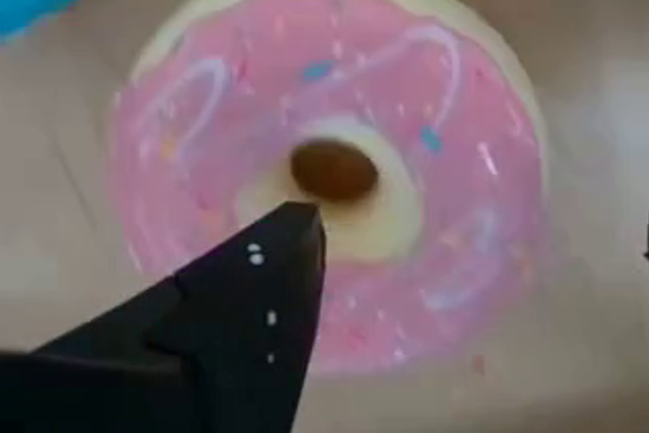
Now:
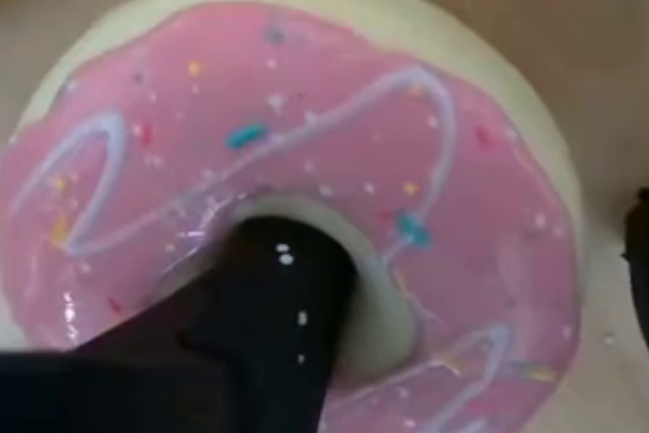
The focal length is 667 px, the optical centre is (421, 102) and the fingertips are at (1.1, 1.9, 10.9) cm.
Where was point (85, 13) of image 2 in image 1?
out of view
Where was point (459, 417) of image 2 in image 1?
[458, 284]
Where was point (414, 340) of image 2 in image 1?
[424, 224]
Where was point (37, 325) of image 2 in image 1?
[141, 223]
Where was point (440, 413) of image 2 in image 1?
[444, 281]
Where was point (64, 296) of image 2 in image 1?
[164, 199]
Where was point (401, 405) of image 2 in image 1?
[414, 277]
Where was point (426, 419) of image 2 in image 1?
[433, 286]
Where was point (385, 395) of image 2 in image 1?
[401, 270]
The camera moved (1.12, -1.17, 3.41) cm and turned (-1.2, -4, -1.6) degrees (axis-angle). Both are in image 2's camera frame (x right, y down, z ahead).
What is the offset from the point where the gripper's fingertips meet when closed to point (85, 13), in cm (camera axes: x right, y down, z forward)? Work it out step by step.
In image 1: out of view, so can't triangulate
Depth by eye ≈ 10.1 cm
Right of the camera = (x − centre x) × depth ÷ focal length = (85 − 421) × 10.1 ÷ 667 = -5.1 cm
Down from the camera = (y − centre y) × depth ÷ focal length = (13 − 102) × 10.1 ÷ 667 = -1.3 cm
Offset = (right, down, depth) − fingertips = (-5.1, -1.3, 10.1) − (1.1, 1.9, 10.9) = (-6.2, -3.2, -0.8) cm
Would the fingertips close on that exact spot? no
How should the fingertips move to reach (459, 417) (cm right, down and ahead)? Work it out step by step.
In image 1: (458, 284)
Lens distortion: small
Without the rotation = (458, 284) rotated by (1.2, 4, 1.6) degrees = (500, 272)
Parallax in y = 272 − 417 = -145 px
Pixels from centre = 272 − 102 = 170 px
Depth = (focal length × move down − pixels from centre × move ahead) ÷ parallax = (667 × (-1.17) − 170 × 3.41) ÷ (-145) = (-780.39 − 579.7) ÷ (-145) = -1360.09 ÷ (-145) = 9.4 cm
Right of the camera = (x − centre x) × depth ÷ focal length = (459 − 421) × 9.4 ÷ 667 = 0.5 cm
Down from the camera = (y − centre y) × depth ÷ focal length = (417 − 102) × 9.4 ÷ 667 = 4.4 cm
Offset = (right, down, depth) − fingertips = (0.5, 4.4, 9.4) − (1.1, 1.9, 10.9) = (-0.6, 2.5, -1.5) cm
Would the fingertips close on that exact spot? no
